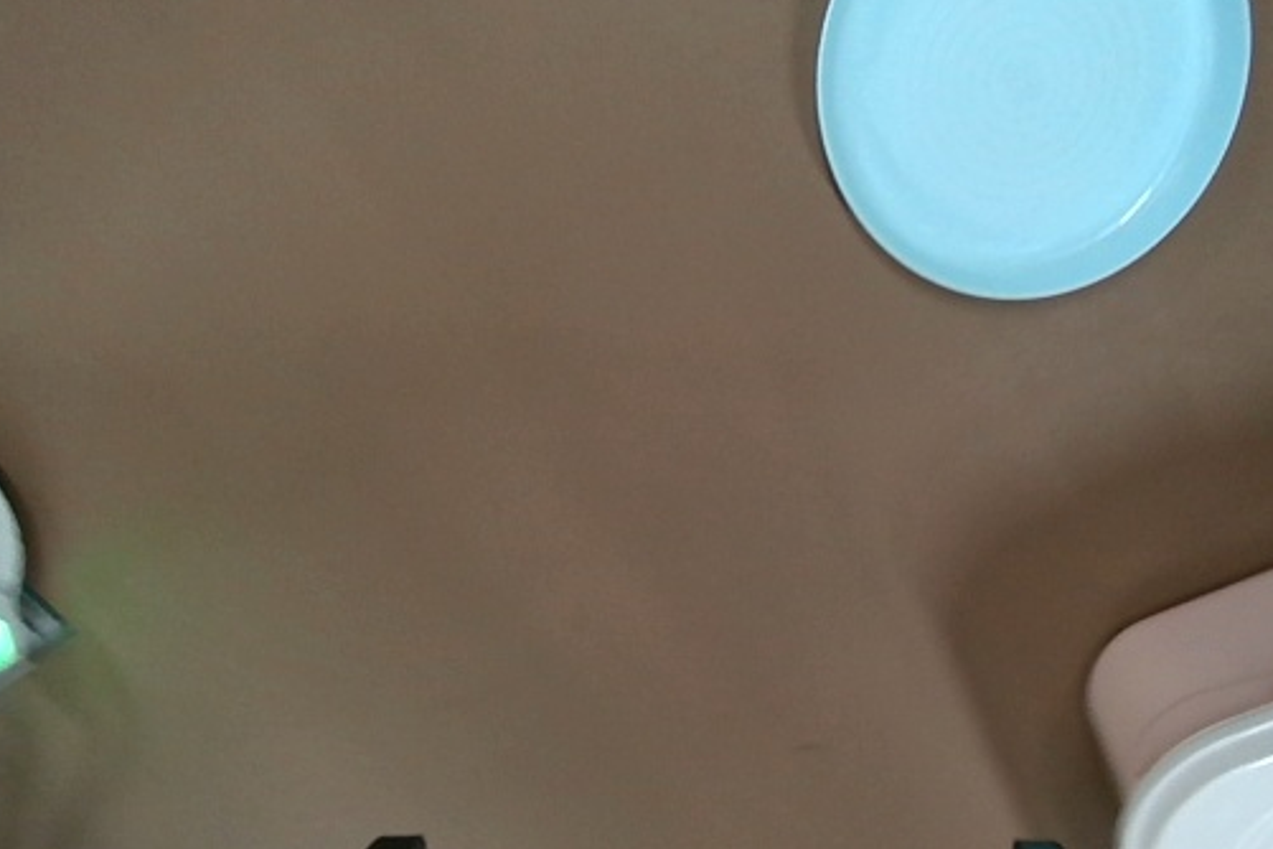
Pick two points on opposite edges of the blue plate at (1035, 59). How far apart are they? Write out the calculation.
Actual span ≈ 18.5 cm
Opposite edges: (819, 100), (1241, 100)
Span in the image = 1241 − 819 = 422 px
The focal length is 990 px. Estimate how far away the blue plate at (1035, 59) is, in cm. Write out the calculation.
Distance = focal length × actual span ÷ span in the image = 990 × 18.5 ÷ 422 = 43.4 cm
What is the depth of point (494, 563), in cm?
52.5
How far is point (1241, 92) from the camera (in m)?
0.425
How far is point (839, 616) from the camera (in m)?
0.542
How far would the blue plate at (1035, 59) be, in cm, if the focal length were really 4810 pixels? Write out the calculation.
Distance = focal length × actual span ÷ span in the image = 4810 × 18.5 ÷ 422 = 210.9 cm
